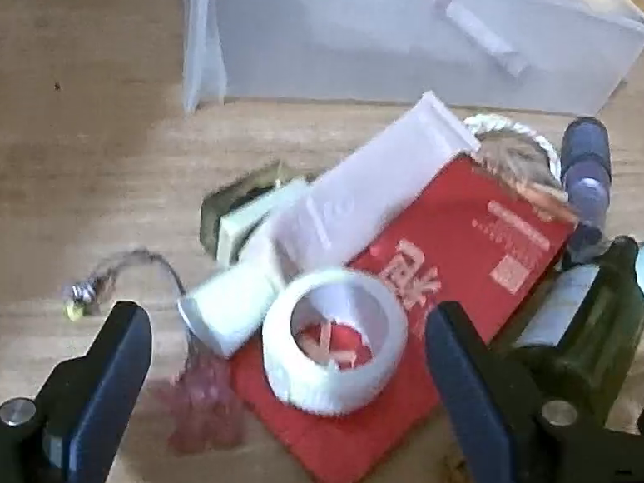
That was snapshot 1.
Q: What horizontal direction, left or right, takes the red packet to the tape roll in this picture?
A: left
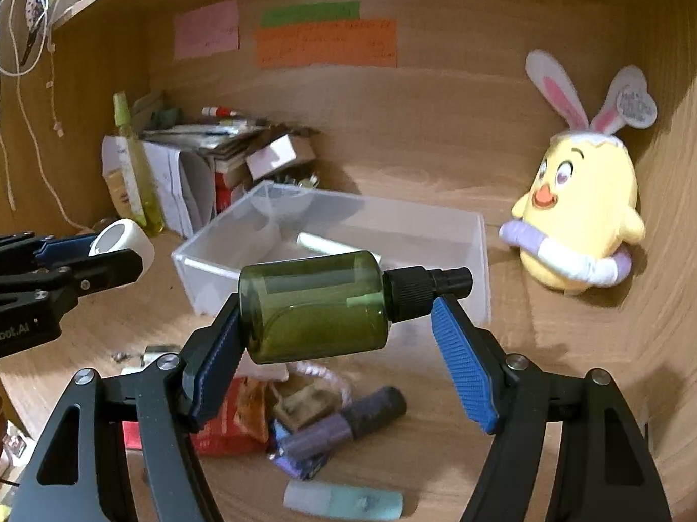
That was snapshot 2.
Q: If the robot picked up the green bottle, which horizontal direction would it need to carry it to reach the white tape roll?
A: left
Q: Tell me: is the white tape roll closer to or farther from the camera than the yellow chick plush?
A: closer
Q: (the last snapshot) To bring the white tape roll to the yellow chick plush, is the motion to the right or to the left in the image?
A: right
